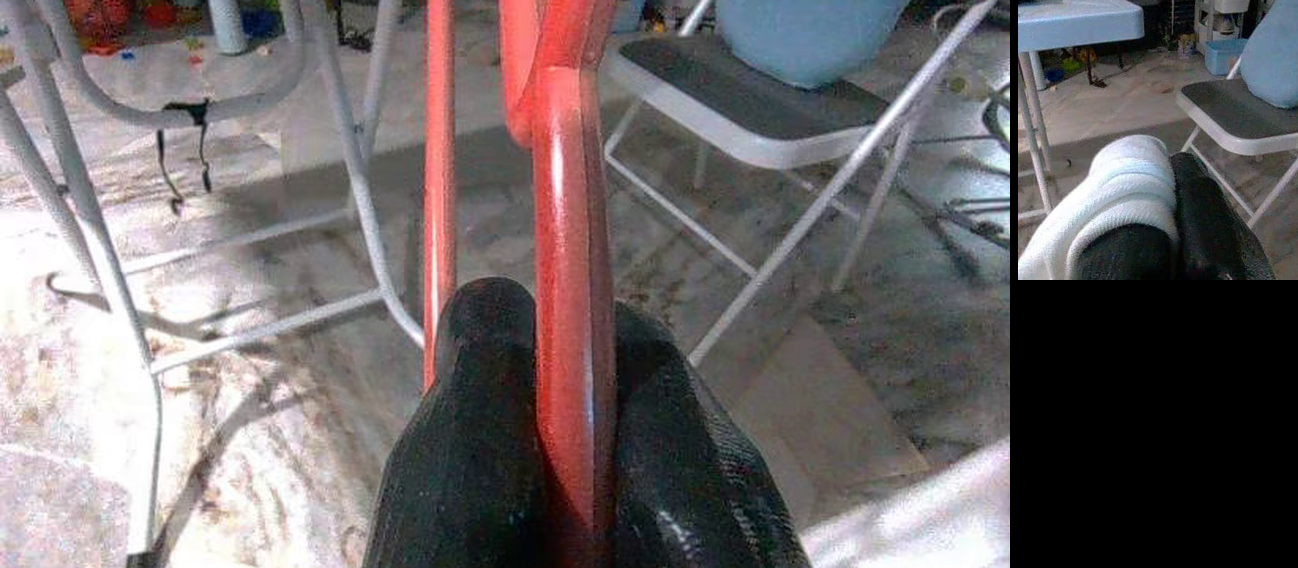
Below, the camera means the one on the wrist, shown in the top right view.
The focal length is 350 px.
Input: What distance is the white cloth seen at [1107, 213] from the camera at (mm)? No need to be exact.
Output: 63
Input: Could you estimate how far pixel [1134, 21] is from the camera (mm)? No need to be exact.
Output: 507
Input: please estimate depth for pixel [1278, 77]
[mm] No need to be exact.
Output: 920
Input: Check which of pixel [1245, 152] and pixel [1097, 7] is farther from the camera.
Output: pixel [1245, 152]
